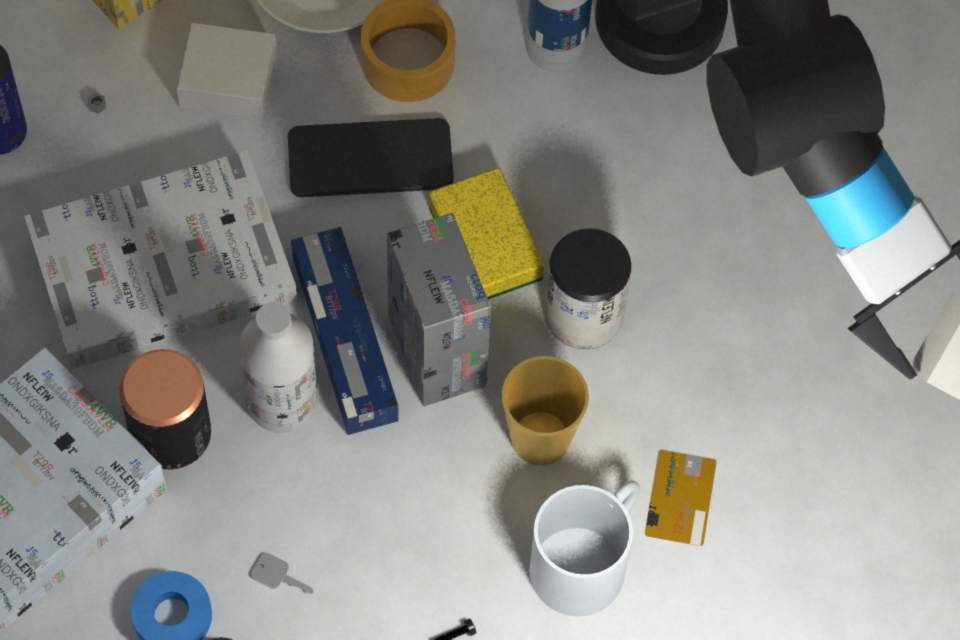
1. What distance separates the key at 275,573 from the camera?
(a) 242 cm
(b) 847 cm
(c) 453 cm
a
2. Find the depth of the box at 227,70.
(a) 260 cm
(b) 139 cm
a
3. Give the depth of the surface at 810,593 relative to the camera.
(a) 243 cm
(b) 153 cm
a
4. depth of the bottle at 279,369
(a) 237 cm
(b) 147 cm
a
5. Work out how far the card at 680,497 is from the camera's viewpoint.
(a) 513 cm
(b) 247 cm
b
